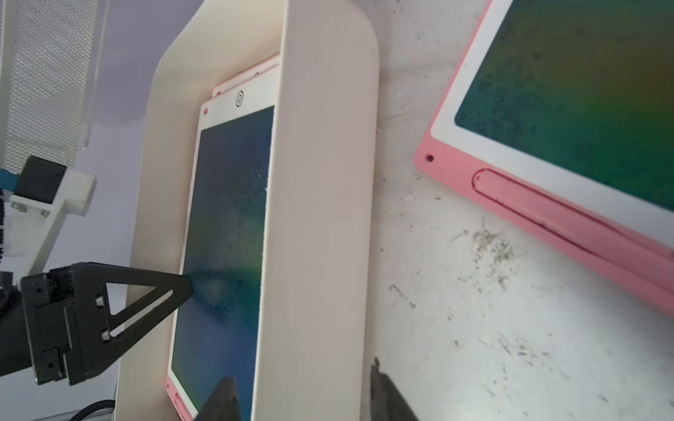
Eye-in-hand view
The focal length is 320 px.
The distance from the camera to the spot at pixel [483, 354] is 0.15 meters.
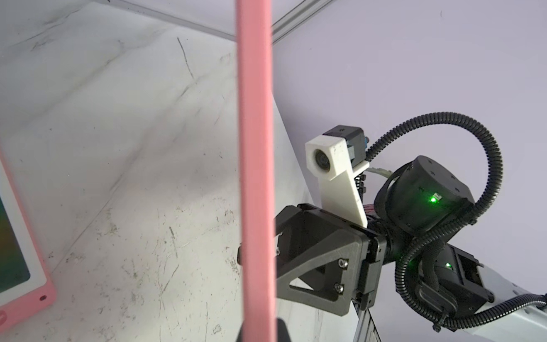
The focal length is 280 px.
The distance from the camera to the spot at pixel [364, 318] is 0.76 meters.
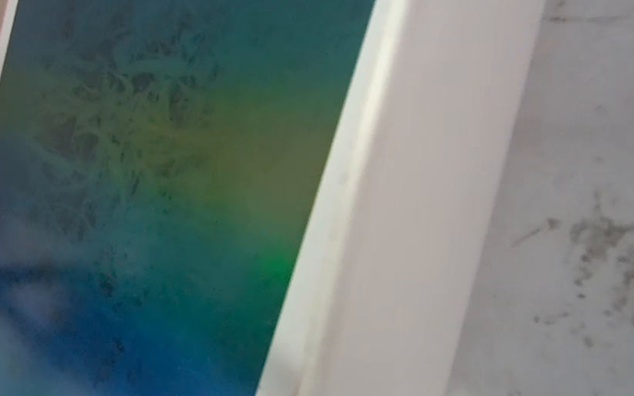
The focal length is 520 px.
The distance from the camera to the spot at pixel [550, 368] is 0.13 meters.
